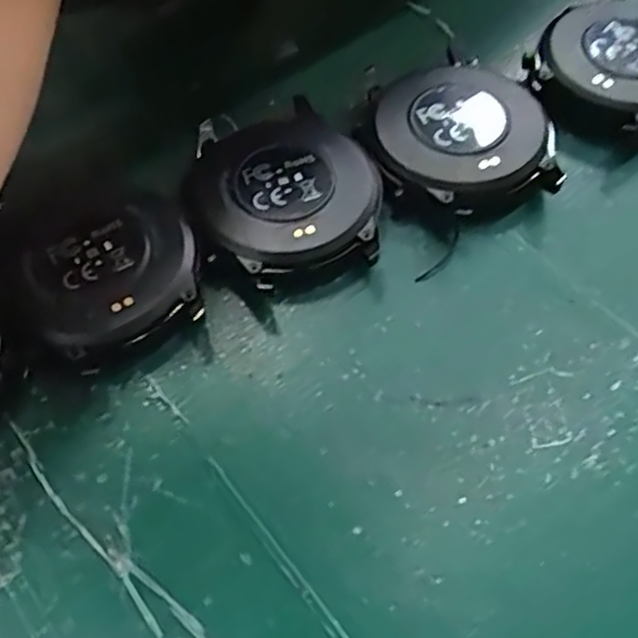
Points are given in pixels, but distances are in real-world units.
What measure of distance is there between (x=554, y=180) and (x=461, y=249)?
0.091 feet

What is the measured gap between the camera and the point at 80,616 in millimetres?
130

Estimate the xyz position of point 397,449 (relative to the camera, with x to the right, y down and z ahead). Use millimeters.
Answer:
(16, 26, 145)

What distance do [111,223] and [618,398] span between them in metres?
0.114

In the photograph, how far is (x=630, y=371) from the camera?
15.1 cm

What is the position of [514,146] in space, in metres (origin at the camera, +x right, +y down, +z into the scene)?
(0.047, -0.042, 0.175)

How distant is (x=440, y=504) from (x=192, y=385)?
56 mm

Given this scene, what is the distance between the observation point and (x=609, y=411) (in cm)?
14.7

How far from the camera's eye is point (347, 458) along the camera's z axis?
0.145 m

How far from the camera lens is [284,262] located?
0.162m

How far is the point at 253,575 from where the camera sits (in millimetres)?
133

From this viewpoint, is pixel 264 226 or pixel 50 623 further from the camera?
pixel 264 226

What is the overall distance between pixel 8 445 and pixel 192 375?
4.0cm

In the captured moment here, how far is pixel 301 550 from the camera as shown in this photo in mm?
135

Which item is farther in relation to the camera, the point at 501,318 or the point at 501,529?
the point at 501,318

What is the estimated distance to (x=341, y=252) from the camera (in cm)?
16.4

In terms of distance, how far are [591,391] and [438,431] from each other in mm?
33

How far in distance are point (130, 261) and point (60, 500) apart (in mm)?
52

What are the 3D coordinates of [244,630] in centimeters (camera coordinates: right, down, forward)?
(-1.3, 5.5, 12.7)

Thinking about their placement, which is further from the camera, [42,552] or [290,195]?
[290,195]

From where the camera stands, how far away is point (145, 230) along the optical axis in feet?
0.529
